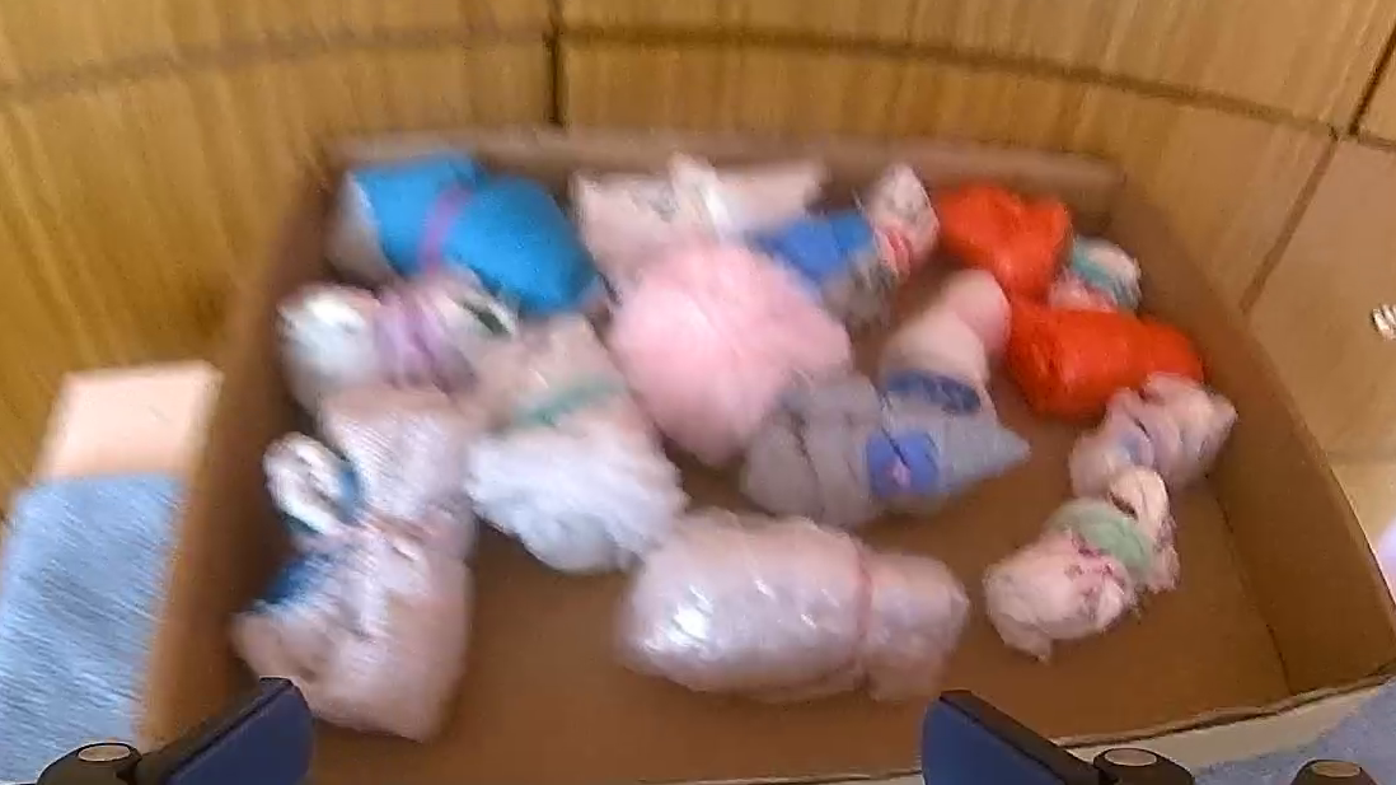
For horizontal centring in the image, the cardboard box at column 1278, row 613 has to move to the left.
Toward the orange plastic bag at column 1067, row 355, the cardboard box at column 1278, row 613 must move in the image in this vertical direction: up.
In the camera's frame, moving the cardboard box at column 1278, row 613 to where the pale pink roll at column 713, row 326 is takes 18.3 cm left, 8.3 cm up and 0.1 cm back.
For the cardboard box at column 1278, row 613 to get to the orange plastic bag at column 1067, row 355, it must be dragged across the image to the left.
